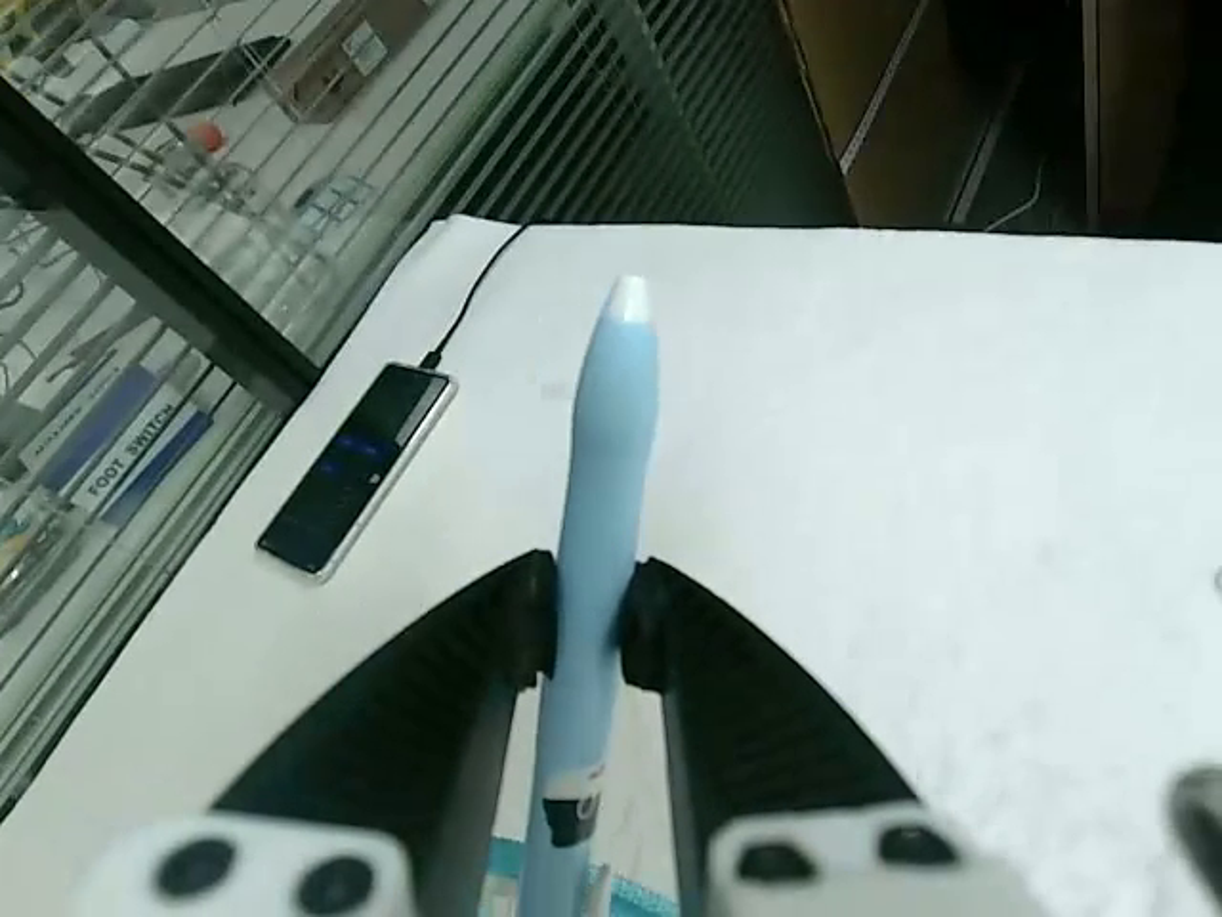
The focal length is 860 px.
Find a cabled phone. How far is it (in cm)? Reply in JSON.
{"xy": [359, 469], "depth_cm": 61.1}
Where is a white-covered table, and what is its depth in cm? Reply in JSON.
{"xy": [955, 419], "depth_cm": 43.8}
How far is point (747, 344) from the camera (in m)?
0.53
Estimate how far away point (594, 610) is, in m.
0.12
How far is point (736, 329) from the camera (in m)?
0.54
